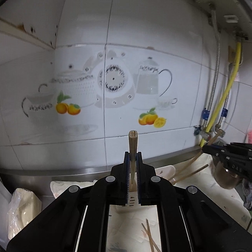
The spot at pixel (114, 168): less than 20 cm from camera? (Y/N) Y
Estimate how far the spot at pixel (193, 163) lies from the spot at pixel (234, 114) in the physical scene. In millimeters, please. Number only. 357
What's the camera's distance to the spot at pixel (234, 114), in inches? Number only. 17.4
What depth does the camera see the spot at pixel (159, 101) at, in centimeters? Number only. 33.9
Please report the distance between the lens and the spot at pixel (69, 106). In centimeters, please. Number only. 27.1
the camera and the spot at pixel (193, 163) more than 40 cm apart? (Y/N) Y
